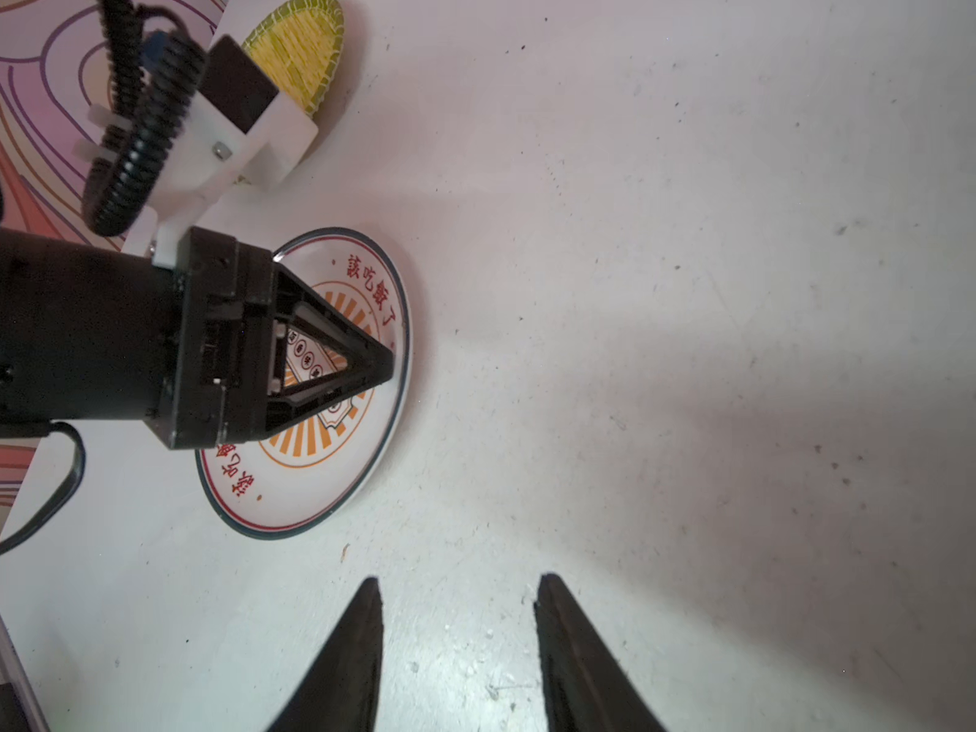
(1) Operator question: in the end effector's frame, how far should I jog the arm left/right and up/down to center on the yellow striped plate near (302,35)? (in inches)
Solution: Move the gripper 5.7 inches left and 6.7 inches up.
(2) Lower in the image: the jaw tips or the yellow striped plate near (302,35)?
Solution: In the image, the jaw tips appear lower than the yellow striped plate near (302,35).
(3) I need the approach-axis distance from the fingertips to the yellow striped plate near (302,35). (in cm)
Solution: Around 38.6 centimetres forward.
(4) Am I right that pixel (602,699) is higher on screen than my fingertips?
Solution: No.
